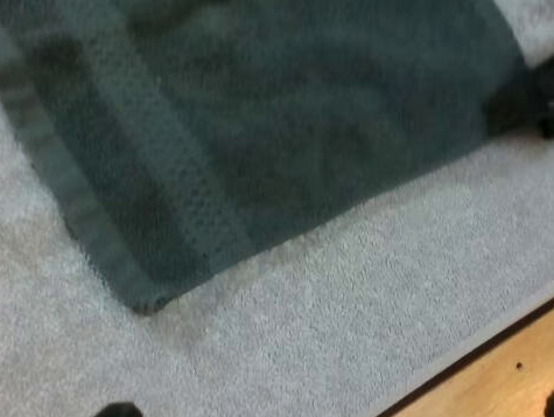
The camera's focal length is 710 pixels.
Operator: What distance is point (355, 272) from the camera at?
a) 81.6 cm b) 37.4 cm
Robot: b
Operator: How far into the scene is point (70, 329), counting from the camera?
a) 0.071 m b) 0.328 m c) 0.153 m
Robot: b
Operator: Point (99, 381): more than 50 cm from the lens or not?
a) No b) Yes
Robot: a
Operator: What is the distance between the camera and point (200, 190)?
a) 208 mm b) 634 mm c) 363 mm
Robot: c
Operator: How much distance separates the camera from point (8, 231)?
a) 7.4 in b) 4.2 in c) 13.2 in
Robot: c
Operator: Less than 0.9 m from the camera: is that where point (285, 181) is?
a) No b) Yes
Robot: b
